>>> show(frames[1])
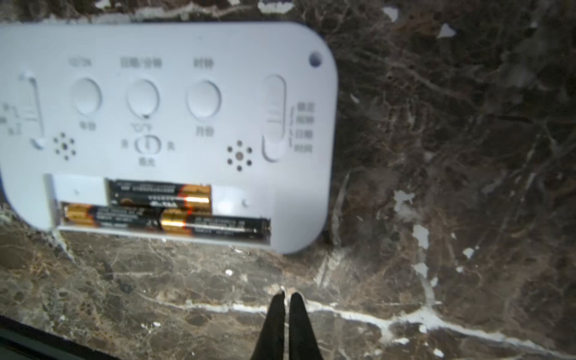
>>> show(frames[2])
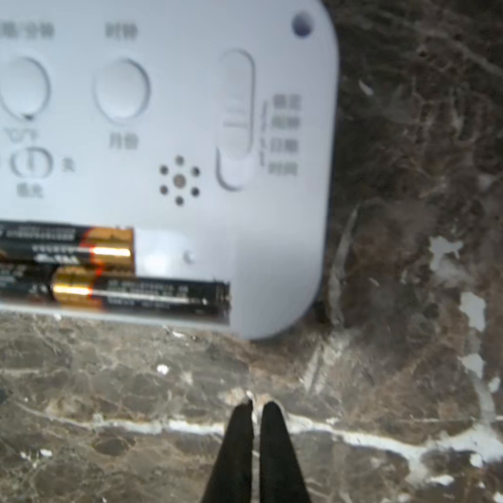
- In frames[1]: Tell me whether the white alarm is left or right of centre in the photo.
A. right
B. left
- B. left
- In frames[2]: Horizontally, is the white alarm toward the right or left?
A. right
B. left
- B. left
